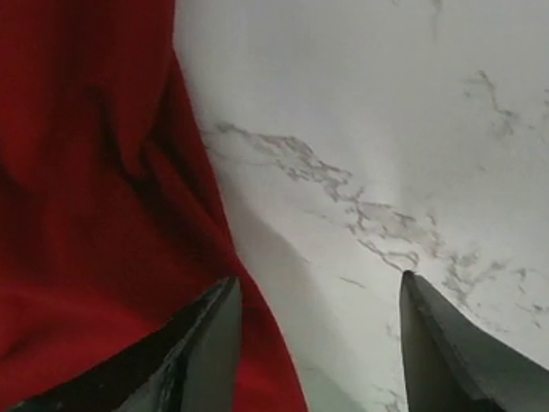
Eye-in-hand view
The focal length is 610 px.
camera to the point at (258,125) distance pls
14.5 cm.

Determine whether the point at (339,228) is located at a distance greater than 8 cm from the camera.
Yes.

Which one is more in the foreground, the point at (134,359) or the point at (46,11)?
The point at (134,359).

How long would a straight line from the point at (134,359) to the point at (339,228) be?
8.3 cm.

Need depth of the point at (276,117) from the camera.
14.3 cm.

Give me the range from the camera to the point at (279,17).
12.6 cm.

